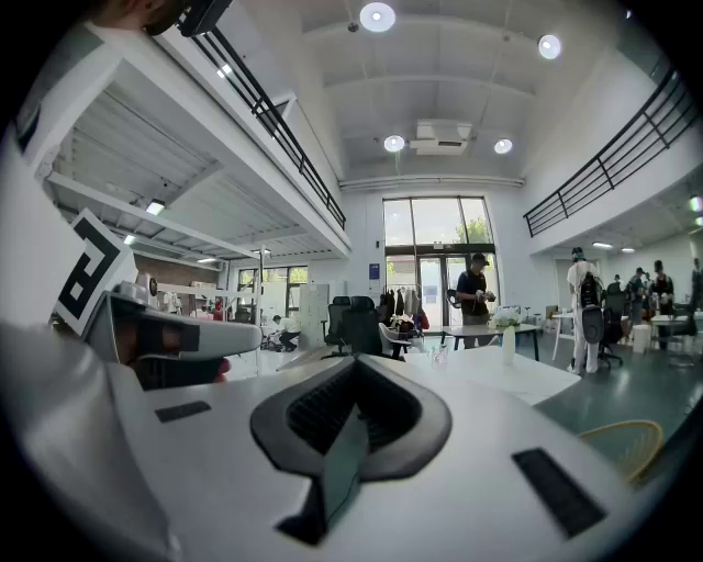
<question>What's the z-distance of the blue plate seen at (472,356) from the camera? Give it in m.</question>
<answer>can't see any blue plate</answer>
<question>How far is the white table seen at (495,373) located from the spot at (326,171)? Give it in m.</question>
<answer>roughly 4.9 metres</answer>
